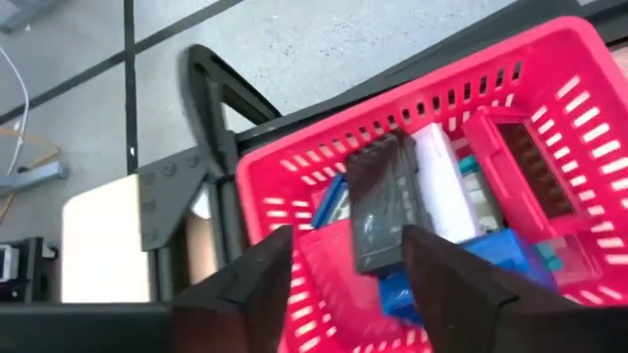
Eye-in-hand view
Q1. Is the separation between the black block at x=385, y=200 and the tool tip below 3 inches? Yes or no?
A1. Yes

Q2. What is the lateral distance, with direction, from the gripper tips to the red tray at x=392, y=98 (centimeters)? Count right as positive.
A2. +2.1

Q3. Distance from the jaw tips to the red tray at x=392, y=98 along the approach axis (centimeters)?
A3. 3.6

